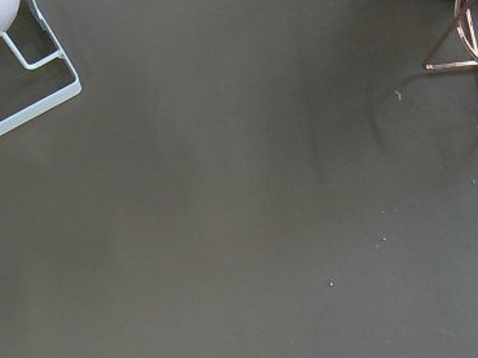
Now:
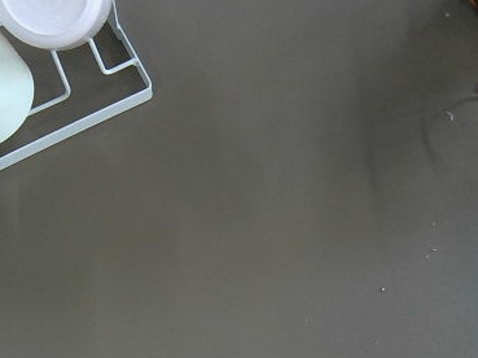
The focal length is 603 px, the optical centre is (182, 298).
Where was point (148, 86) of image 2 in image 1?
[75, 79]
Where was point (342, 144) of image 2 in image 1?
[285, 131]
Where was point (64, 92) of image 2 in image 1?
out of view
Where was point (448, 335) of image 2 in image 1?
[401, 329]
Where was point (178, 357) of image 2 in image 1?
out of view
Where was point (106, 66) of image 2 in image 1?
[29, 61]
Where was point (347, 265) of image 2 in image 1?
[294, 260]
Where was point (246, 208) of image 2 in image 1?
[186, 205]
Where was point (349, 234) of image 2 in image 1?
[294, 227]
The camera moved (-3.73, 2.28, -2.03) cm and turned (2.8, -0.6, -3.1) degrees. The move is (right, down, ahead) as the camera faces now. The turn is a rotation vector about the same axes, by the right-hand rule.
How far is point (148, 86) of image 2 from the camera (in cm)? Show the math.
Same point in image 1: (75, 79)
Lens distortion: small
Corrected for the turn = (75, 79) rotated by (-2.8, 0.6, 3.1) degrees = (94, 107)
Parallax in x = 94 − 148 = -54 px
Pixels from centre = 94 − 182 = -88 px
Depth = (focal length × move right − pixels from centre × move ahead) / parallax = (603 × (-3.73) − (-88) × (-2.03)) / (-54) = (-2249.19 − 178.64) / (-54) = -2427.83 / (-54) = 45.0 cm
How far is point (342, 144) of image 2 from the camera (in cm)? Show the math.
Same point in image 1: (285, 131)
Lens distortion: small
Corrected for the turn = (285, 131) rotated by (-2.8, 0.6, 3.1) degrees = (298, 168)
Parallax in x = 298 − 342 = -44 px
Pixels from centre = 298 − 182 = 116 px
Depth = (focal length × move right − pixels from centre × move ahead) / parallax = (603 × (-3.73) − 116 × (-2.03)) / (-44) = (-2249.19 − (-235.48)) / (-44) = -2013.71 / (-44) = 45.8 cm
